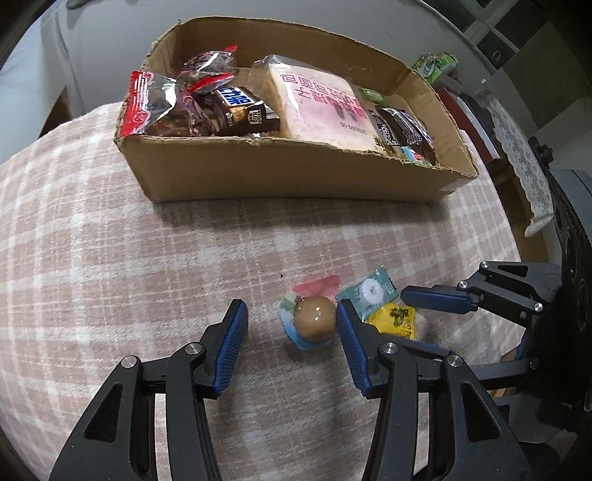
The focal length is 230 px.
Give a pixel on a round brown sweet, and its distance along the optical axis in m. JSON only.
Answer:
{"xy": [315, 320], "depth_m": 0.120}

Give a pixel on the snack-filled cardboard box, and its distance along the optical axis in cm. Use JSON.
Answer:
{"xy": [296, 173], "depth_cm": 11.7}

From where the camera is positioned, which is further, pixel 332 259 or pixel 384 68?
pixel 384 68

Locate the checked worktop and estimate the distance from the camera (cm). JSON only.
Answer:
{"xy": [147, 266], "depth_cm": 11.6}

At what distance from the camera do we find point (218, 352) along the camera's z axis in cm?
7.5

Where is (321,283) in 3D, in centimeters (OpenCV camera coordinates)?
(1.9, 2.3, 14.0)

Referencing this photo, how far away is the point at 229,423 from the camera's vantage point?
0.101 m

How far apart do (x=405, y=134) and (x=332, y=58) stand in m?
0.114

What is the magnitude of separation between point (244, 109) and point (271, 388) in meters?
0.164

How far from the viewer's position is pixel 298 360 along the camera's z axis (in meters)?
0.125

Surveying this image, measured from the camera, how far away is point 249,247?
138mm

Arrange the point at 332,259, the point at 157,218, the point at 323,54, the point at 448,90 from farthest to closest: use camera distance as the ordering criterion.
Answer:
the point at 448,90 > the point at 323,54 > the point at 332,259 > the point at 157,218

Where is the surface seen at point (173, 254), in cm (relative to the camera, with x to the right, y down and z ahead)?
(-7.1, 0.5, 12.3)

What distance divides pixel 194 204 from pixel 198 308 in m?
0.064

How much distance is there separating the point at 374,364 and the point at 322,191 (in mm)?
109

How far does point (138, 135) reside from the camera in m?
0.068

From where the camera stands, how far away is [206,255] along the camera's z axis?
0.129 metres

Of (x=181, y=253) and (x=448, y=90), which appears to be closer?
(x=181, y=253)

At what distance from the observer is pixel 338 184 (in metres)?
0.136

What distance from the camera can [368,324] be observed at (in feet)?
0.309
